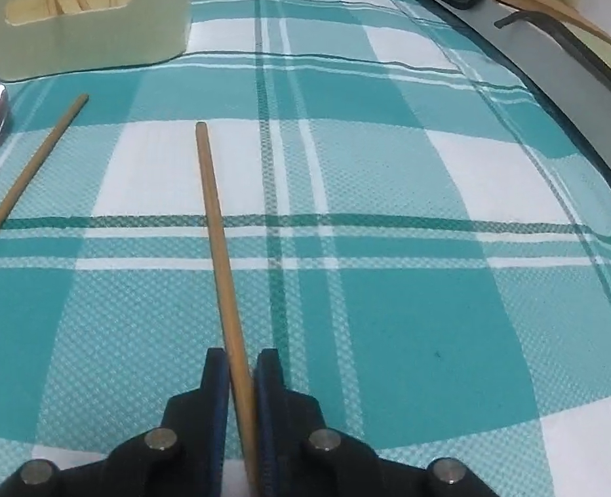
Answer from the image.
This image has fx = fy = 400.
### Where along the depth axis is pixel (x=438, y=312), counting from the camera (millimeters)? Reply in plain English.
Along the camera's viewing axis, pixel (x=438, y=312) is 150 mm out.

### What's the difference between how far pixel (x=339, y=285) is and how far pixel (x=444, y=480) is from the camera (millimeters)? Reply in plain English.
The depth of pixel (x=339, y=285) exceeds that of pixel (x=444, y=480) by 85 mm.

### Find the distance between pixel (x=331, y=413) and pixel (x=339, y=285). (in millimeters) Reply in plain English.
Pixel (x=331, y=413) and pixel (x=339, y=285) are 50 mm apart.

